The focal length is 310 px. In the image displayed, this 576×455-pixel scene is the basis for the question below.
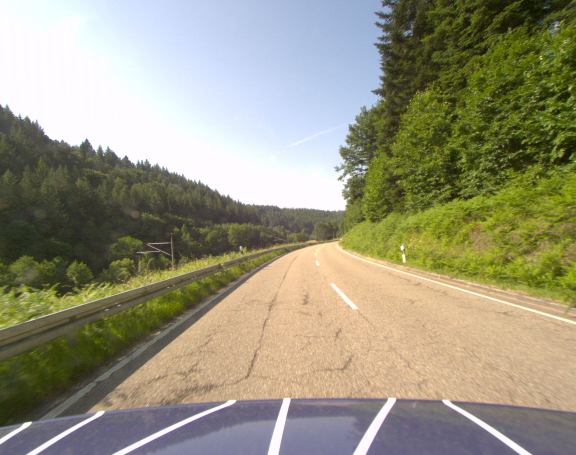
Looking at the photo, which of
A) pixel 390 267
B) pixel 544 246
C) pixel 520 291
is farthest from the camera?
pixel 390 267

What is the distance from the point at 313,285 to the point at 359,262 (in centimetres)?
1183

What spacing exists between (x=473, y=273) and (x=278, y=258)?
1912cm

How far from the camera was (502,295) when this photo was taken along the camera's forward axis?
319 inches

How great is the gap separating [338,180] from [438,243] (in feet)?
154

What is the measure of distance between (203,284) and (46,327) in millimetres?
5291

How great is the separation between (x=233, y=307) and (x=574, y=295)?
7.51 m

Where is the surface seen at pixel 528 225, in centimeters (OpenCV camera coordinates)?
(768, -5, 994)

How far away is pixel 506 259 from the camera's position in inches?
366

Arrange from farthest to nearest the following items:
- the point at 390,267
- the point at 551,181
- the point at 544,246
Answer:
the point at 390,267
the point at 551,181
the point at 544,246

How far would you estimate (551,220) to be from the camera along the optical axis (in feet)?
30.3

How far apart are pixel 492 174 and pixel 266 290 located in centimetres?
1227

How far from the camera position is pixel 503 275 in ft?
29.3

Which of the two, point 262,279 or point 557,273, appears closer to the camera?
point 557,273

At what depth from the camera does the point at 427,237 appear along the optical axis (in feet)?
50.9

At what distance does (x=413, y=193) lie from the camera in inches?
881

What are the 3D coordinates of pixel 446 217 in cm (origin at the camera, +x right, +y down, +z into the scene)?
(782, -45, 1532)

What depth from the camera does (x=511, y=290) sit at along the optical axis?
7667mm

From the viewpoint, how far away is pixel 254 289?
10670 mm

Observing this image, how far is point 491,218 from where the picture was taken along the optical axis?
12.2 metres

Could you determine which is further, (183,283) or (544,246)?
(544,246)

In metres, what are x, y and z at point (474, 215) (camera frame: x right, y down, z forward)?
(8.49, -0.52, 14.15)

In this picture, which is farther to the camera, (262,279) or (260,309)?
(262,279)
